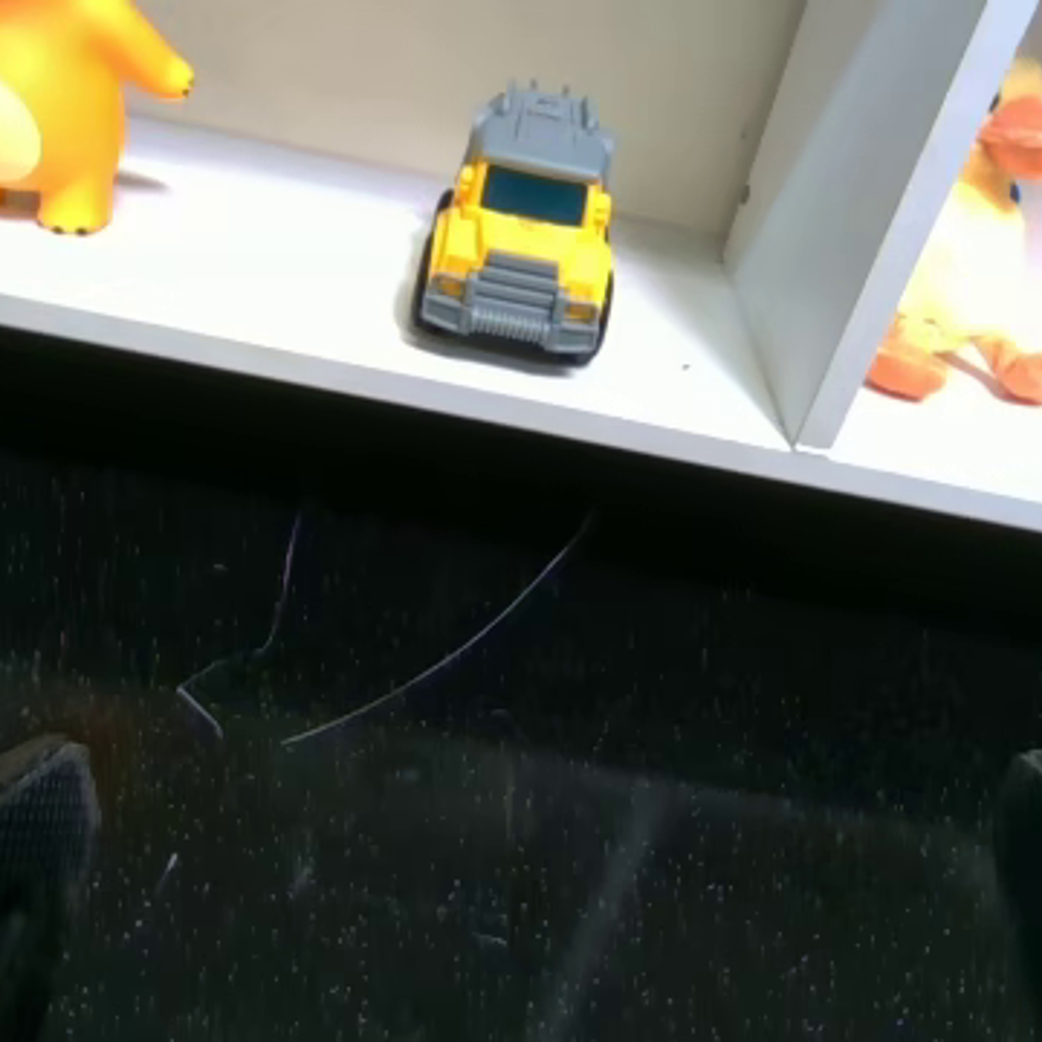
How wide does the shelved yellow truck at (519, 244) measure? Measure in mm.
52 mm
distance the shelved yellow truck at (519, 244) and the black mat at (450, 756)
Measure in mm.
160 mm
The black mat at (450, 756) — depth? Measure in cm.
29.8 cm
